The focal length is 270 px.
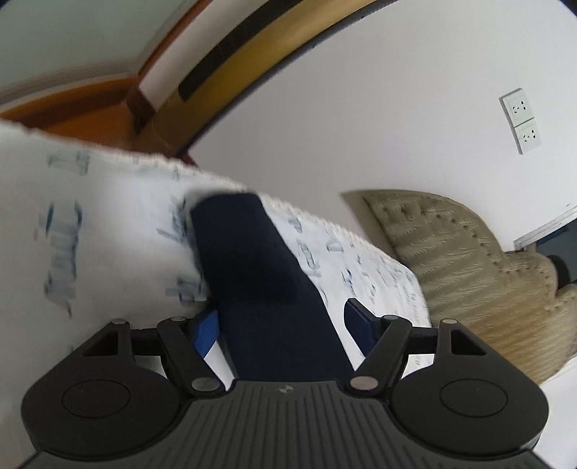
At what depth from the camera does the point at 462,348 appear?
0.249 feet

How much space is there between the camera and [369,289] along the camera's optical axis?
308 millimetres

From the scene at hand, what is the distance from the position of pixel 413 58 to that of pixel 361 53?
0.421ft

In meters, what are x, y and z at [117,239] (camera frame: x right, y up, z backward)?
(-0.071, 0.001, -0.099)

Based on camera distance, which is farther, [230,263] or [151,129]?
[151,129]

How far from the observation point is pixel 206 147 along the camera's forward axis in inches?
29.06

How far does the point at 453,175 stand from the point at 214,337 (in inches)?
27.67

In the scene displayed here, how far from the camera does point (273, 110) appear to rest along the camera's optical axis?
63.3 centimetres

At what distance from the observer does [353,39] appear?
483 mm

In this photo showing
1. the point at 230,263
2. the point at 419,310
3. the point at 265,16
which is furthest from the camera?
the point at 419,310

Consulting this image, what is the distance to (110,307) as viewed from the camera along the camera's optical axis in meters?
0.09

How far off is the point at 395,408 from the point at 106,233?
0.12 metres

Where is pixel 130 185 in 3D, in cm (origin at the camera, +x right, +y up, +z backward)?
(-7.4, 2.7, -11.3)

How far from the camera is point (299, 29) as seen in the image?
0.35 meters

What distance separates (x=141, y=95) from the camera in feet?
2.19

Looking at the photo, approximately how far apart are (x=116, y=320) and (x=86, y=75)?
0.75m

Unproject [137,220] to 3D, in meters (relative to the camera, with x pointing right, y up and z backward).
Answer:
(-0.067, 0.010, -0.110)

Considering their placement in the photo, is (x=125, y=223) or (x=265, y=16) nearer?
(x=125, y=223)

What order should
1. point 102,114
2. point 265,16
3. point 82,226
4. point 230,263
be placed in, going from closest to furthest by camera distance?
1. point 82,226
2. point 230,263
3. point 265,16
4. point 102,114

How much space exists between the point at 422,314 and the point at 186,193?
55.1 centimetres

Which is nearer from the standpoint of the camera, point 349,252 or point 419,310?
point 349,252

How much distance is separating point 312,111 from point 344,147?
4.76 inches

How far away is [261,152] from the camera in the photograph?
0.70 metres
